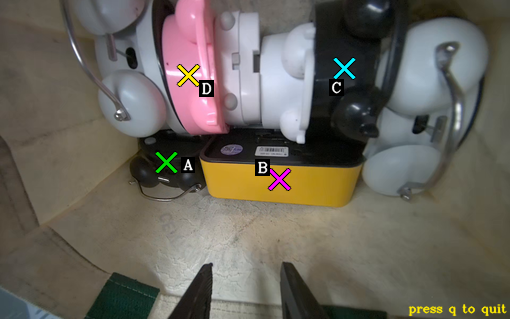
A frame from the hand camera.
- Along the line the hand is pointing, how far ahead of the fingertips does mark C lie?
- 0.043 meters
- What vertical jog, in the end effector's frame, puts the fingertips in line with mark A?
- up 0.018 meters
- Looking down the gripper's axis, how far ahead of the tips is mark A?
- 0.084 meters
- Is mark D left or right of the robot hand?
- left
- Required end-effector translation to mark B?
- right 0.023 meters, up 0.016 meters, forward 0.060 meters
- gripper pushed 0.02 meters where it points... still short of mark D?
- yes
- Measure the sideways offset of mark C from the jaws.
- right 0.049 meters
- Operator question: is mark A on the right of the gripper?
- no
